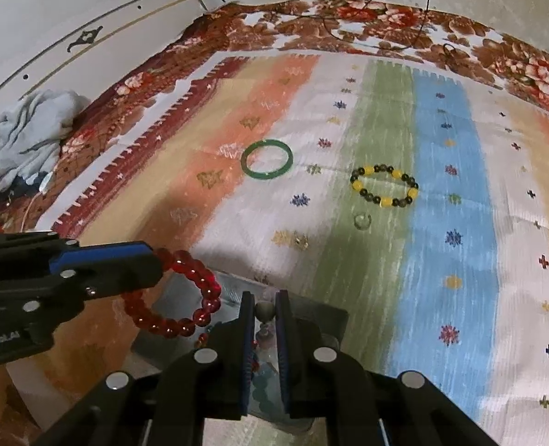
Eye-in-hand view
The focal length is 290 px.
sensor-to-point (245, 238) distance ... 31.4 cm
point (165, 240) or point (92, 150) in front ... point (165, 240)
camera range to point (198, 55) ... 71.3 cm
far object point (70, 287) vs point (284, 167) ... point (284, 167)
